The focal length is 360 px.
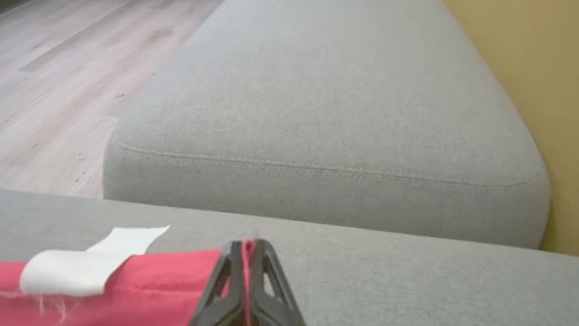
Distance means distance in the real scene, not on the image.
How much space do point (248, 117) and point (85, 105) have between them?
39.38 inches

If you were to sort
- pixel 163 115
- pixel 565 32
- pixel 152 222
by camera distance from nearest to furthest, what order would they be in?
1. pixel 152 222
2. pixel 163 115
3. pixel 565 32

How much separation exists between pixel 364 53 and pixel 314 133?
0.214m

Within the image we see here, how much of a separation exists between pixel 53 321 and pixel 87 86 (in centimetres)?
140.8

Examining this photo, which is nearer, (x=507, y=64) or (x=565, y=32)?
(x=565, y=32)

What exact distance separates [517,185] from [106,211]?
0.419 meters

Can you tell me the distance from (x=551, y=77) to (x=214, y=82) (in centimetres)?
43.7

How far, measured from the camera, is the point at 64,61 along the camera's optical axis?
1.504m

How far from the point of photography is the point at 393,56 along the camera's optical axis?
1.900 feet

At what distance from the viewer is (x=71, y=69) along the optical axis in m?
1.442

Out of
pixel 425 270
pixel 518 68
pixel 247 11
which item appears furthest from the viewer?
pixel 247 11

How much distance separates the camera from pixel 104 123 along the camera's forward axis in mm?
1106

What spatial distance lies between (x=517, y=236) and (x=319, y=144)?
0.242 metres

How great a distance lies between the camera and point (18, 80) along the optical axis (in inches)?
53.39

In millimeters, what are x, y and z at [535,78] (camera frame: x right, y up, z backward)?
(337, 113, -552)

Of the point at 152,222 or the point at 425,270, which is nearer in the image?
the point at 425,270

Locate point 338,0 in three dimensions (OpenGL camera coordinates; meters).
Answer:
(0.096, 0.330, -0.812)

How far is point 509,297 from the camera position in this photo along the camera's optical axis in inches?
9.59

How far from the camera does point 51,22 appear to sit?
6.407 ft

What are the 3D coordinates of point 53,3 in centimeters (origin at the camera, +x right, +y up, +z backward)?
(-151.0, 102.4, -227.1)

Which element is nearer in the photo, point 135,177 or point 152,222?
point 152,222

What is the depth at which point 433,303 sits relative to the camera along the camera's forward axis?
230mm

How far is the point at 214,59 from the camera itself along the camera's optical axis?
0.569 meters
